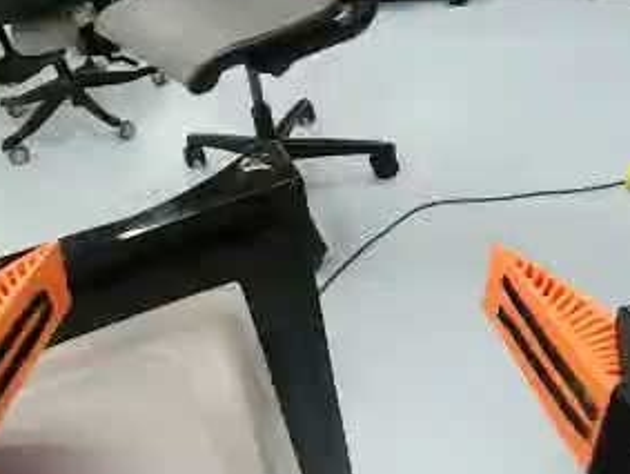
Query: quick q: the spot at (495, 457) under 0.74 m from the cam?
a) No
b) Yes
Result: a
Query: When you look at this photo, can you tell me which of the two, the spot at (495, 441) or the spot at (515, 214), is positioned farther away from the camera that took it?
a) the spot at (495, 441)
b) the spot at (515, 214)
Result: b
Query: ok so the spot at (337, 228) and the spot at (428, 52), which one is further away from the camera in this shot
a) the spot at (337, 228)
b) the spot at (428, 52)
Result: b
